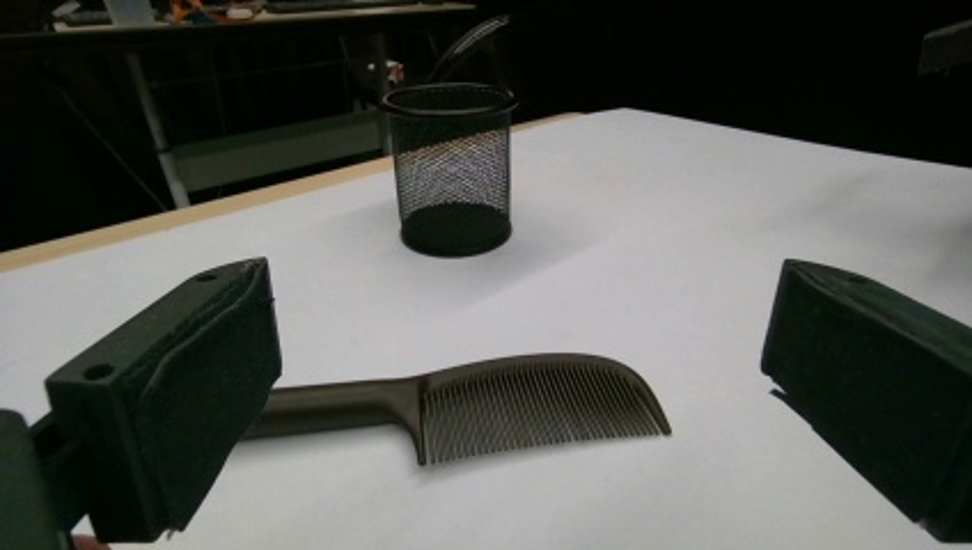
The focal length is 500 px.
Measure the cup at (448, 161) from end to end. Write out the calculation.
Actual span ~ 12.5 cm
Opposite edges: (448, 83), (448, 255)
Span in pixels = 255 - 83 = 172 px
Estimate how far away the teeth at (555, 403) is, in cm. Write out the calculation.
Actual span ~ 10.3 cm
Opposite edges: (422, 420), (649, 392)
Span in pixels = sqrt((649 - 422)**2 + (420 - 392)**2) = 229 px
Distance = focal length * actual span / span in pixels = 500 * 10.3 / 229 = 22.5 cm
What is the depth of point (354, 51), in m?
1.926
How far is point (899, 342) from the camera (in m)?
0.067
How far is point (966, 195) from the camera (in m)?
0.423
